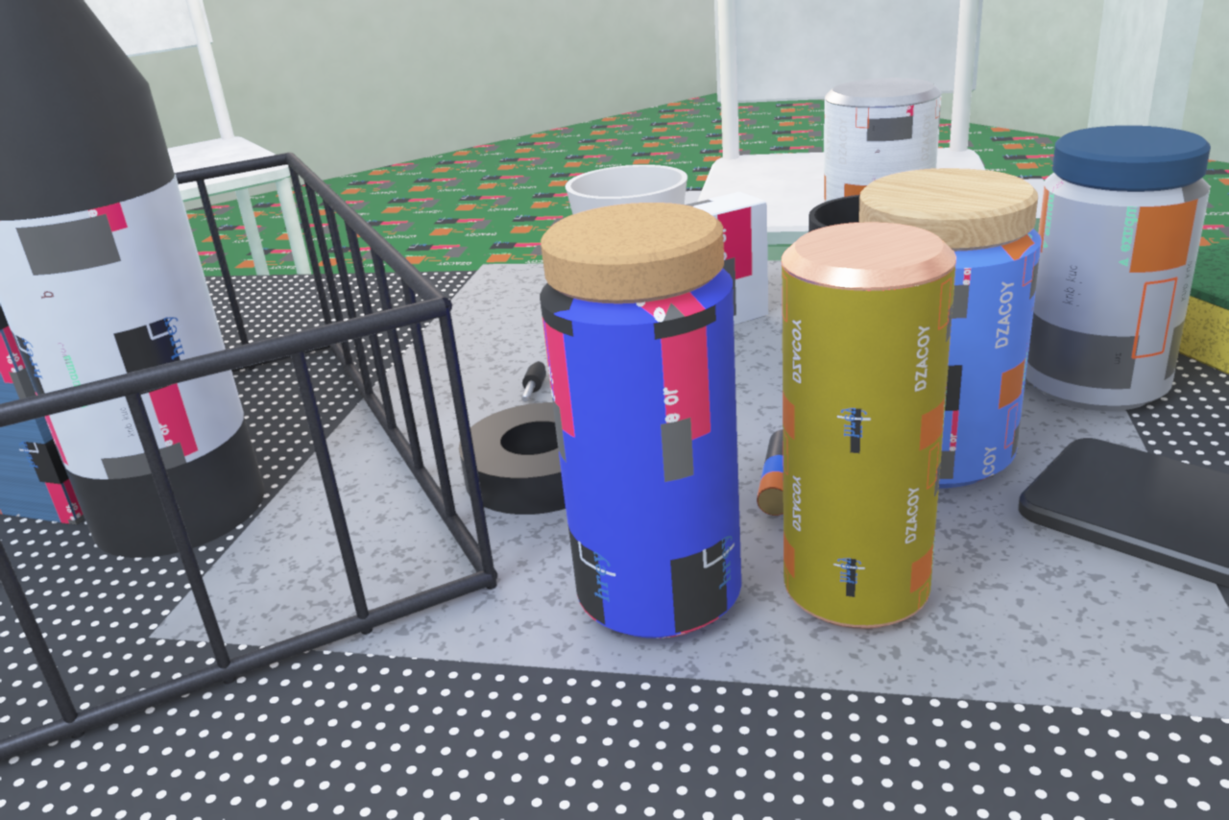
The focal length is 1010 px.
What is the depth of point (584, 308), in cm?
30.4
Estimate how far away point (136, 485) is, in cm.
41.8
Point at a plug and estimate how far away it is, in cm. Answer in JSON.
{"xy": [533, 379], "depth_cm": 54.2}
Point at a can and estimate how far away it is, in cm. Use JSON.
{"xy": [863, 418], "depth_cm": 31.2}
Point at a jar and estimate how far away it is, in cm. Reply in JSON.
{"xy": [645, 413], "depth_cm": 31.1}
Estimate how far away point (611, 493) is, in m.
0.328
